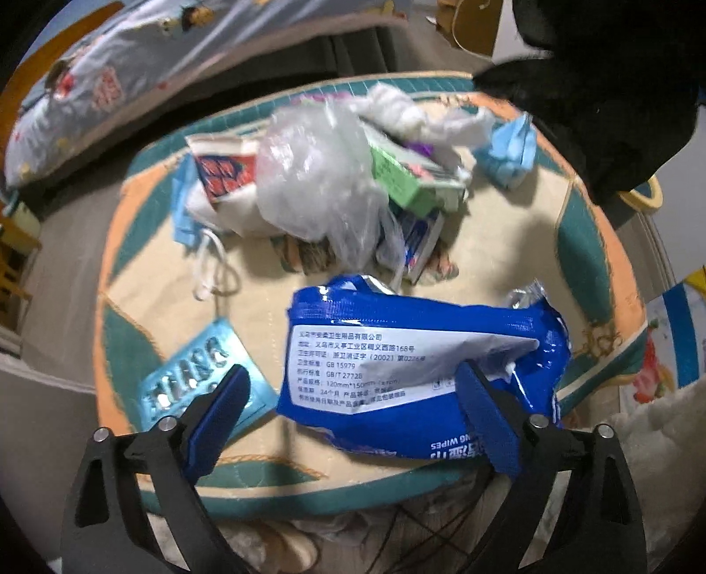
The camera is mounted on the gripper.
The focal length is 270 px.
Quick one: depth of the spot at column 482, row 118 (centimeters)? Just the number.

16.3

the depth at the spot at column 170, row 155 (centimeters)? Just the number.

24.0

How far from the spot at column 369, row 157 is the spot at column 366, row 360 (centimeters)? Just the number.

10.2

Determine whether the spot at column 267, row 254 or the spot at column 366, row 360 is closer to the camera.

spot at column 366, row 360

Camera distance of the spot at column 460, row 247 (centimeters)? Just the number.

17.6

